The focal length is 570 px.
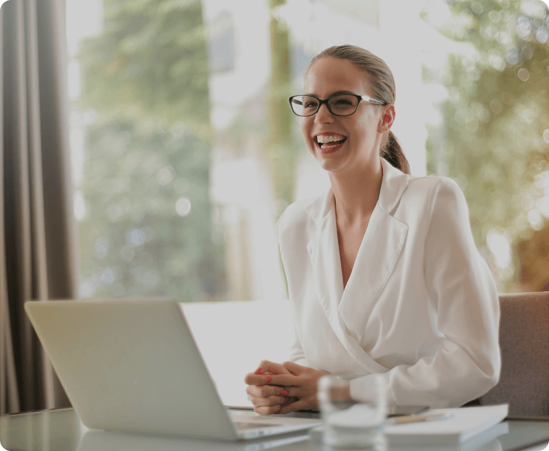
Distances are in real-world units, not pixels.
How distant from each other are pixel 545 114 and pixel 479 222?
2.13ft

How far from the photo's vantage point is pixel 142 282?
3.39 meters

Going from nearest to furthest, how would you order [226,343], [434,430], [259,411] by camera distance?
1. [434,430]
2. [259,411]
3. [226,343]

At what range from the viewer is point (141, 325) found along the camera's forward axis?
741 mm

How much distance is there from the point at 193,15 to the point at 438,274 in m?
2.71

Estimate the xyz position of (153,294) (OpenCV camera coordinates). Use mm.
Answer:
(-718, 411, 3389)

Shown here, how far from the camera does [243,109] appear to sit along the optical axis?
10.9ft

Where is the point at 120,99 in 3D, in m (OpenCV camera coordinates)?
(-0.93, -0.76, 3.46)

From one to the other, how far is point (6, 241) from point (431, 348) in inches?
71.6

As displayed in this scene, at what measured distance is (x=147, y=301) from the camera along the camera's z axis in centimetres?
71

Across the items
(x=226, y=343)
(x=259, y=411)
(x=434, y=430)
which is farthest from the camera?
(x=226, y=343)

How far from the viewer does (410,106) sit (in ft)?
10.2

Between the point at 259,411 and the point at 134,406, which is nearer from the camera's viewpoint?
the point at 134,406

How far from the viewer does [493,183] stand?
3.05 metres

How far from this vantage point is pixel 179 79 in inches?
135

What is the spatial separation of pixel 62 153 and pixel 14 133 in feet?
0.67

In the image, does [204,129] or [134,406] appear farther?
[204,129]

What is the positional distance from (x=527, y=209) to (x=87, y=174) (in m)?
2.49

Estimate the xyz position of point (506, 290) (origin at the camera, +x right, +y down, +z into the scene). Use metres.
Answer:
(1.21, 0.34, 2.98)

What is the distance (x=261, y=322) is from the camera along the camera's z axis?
9.70 feet

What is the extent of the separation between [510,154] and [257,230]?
1.43 meters

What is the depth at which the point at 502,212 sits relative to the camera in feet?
9.91

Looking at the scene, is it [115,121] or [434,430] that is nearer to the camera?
[434,430]
